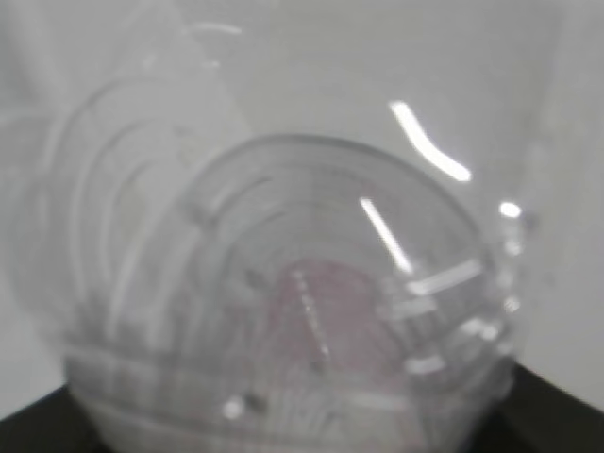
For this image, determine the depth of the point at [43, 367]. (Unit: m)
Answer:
Around 0.313 metres
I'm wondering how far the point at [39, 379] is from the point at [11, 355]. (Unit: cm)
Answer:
Around 2.9 centimetres
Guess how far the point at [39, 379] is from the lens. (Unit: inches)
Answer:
Around 12.1 inches
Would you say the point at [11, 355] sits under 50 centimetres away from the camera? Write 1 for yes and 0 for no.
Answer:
1
